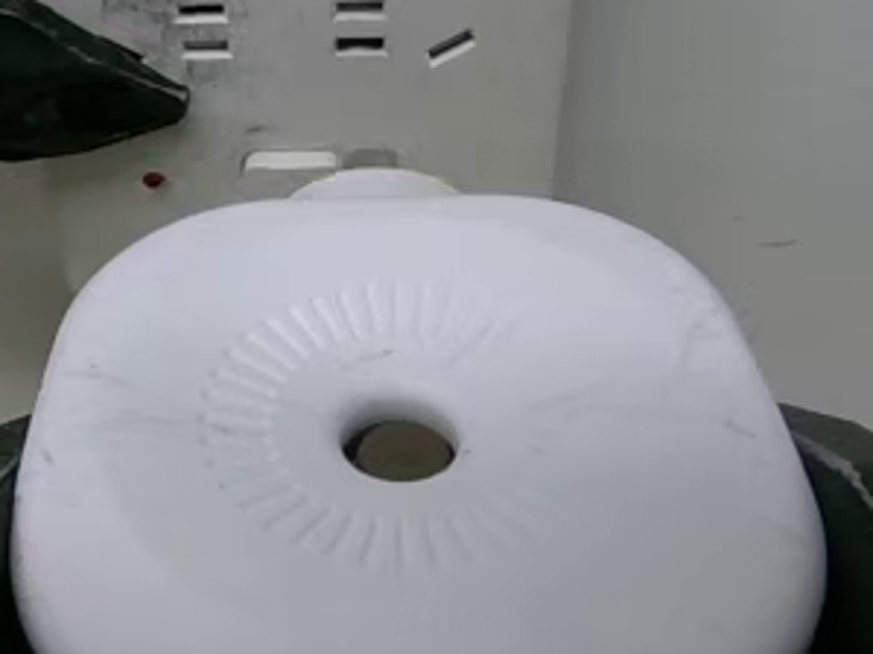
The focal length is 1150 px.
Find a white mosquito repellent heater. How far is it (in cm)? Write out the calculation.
Position in the image: (421, 526)
Edge pixels: (18, 592), (818, 592)
Size in the image = 818 − 18 = 800 px
Actual size ≈ 5.1 cm
Depth = focal length × actual size ÷ size in the image = 1150 × 5.1 ÷ 800 = 7.3 cm
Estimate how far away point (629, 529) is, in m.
0.073
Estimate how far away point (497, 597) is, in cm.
6.9
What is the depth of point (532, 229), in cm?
9.6
